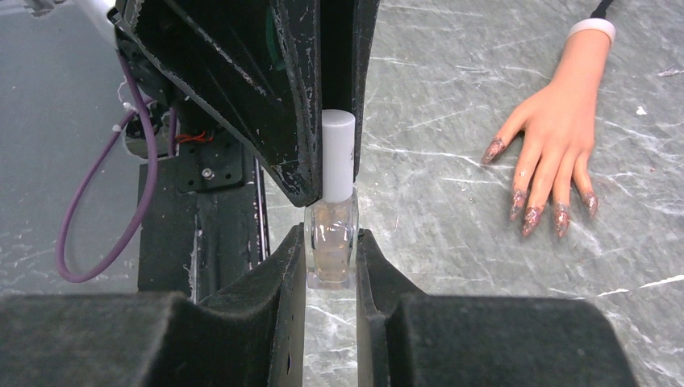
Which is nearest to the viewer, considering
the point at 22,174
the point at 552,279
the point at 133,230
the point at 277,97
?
the point at 277,97

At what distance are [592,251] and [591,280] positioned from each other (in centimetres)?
2.9

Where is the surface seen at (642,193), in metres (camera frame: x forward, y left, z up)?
(0.352, -0.299, -0.002)

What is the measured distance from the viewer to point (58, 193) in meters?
0.377

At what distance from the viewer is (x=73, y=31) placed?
1.604 feet

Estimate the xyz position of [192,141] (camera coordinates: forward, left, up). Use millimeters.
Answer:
(393, 176, 57)

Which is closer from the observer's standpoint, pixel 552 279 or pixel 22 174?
pixel 552 279

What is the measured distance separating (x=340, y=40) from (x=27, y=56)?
1.908 feet

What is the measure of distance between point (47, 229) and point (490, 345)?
1.521 ft

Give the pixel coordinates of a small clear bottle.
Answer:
[331, 243]

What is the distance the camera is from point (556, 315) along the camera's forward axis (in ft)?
0.109

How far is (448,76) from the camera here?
429mm

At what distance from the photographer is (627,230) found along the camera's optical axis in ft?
1.101

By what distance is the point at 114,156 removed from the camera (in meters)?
0.395

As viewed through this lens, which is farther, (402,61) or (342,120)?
(402,61)

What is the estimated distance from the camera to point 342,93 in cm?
11.9

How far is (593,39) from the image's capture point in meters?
0.387

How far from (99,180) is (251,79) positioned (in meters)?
0.367
